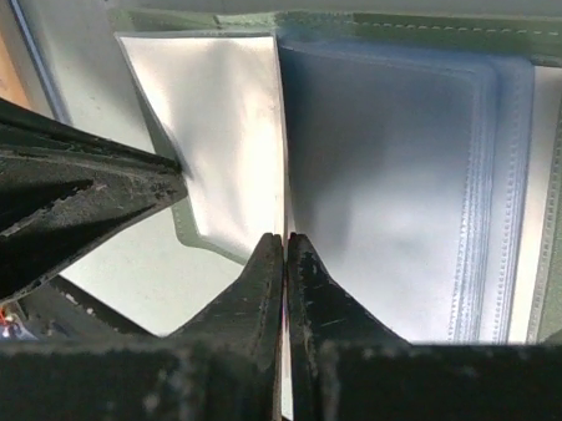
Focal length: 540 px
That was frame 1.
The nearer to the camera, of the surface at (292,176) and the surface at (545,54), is the surface at (545,54).
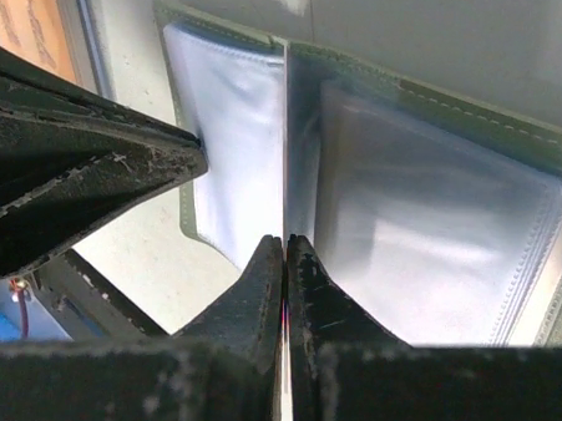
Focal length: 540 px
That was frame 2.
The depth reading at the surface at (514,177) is 0.12 m.
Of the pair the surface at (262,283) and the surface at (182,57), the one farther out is the surface at (182,57).
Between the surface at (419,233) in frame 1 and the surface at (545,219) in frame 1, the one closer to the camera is the surface at (545,219) in frame 1.
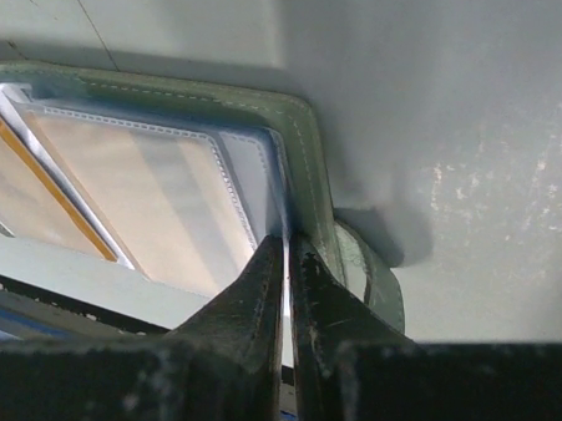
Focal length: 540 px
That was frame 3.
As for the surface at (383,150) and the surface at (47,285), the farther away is the surface at (47,285).
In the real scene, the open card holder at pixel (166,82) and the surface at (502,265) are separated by 0.09 m, point to point.
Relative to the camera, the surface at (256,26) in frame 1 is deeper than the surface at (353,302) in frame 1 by 0.06 m.
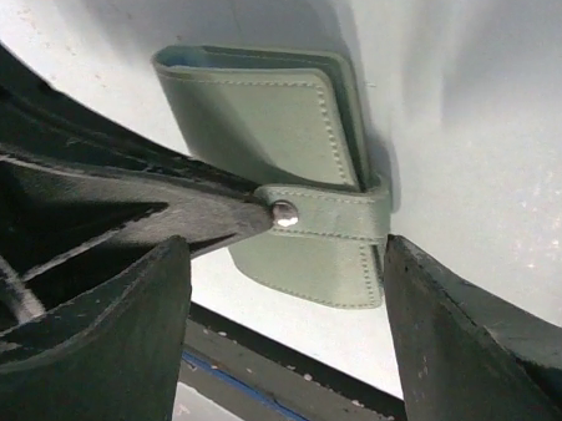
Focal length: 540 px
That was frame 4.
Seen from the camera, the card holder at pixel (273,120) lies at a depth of 0.16 m.
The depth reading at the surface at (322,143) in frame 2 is 0.15 m.
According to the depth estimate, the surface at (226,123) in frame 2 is 0.18 m from the camera.
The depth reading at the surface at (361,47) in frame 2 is 0.14 m.
